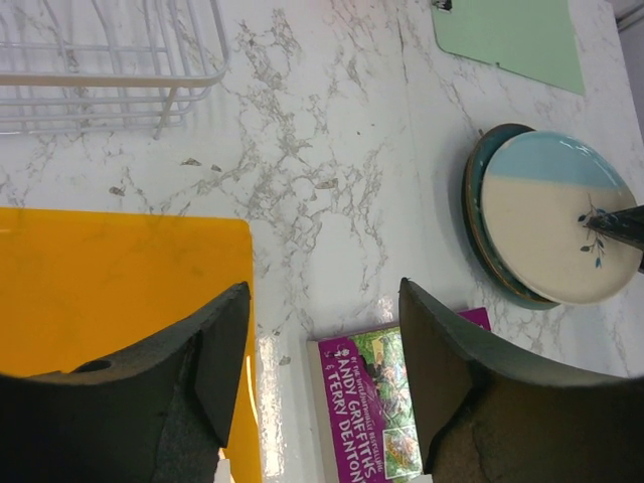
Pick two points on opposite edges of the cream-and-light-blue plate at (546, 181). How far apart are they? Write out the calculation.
True size ≈ 21.5 cm
Edge pixels: (495, 153), (626, 284)
Size in pixels = sqrt((626 - 495)^2 + (284 - 153)^2) = 185 px
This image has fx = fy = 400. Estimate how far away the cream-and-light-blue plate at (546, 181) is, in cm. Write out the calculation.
Distance = focal length * true size / size in pixels = 400 * 21.5 / 185 = 46.5 cm
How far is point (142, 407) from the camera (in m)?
0.063
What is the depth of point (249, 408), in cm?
30.7
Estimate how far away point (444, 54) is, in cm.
49.2
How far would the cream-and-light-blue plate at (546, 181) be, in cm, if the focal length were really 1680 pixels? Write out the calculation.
Distance = focal length * true size / size in pixels = 1680 * 21.5 / 185 = 195.2 cm
